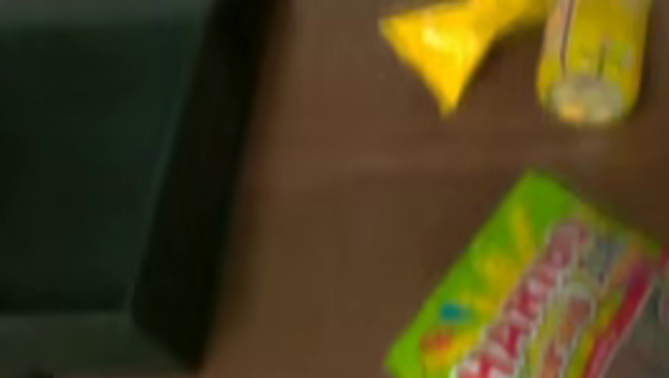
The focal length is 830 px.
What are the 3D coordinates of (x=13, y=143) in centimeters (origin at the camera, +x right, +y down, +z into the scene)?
(-19.5, -3.0, 54.0)

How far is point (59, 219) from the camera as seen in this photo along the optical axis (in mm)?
499

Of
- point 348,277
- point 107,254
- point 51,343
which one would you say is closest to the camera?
point 51,343

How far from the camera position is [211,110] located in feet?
1.487

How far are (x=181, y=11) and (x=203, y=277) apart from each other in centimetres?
14.7

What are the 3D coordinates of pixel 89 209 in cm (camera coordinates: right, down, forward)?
(-13.7, 1.0, 49.8)

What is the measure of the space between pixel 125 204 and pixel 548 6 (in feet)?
0.894

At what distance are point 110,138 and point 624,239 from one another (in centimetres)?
31.3

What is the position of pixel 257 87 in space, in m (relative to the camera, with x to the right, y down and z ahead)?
(-0.046, -0.064, 0.524)

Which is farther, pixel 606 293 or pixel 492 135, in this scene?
pixel 492 135

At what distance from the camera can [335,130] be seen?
491mm

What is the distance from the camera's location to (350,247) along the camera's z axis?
1.464 feet

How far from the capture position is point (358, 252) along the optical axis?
44.4cm

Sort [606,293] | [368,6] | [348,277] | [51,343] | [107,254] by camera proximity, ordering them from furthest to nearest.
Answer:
[368,6]
[107,254]
[348,277]
[51,343]
[606,293]

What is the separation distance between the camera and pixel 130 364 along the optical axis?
41.6 centimetres

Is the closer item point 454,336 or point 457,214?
point 454,336

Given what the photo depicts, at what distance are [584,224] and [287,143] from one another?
185 millimetres

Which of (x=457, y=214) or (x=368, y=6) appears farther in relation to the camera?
(x=368, y=6)

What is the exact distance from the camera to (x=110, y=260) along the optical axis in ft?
1.560

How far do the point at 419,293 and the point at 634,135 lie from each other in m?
0.149

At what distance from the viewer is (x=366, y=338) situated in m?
0.417

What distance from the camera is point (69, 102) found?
541 millimetres

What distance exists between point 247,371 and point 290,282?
5.0 cm
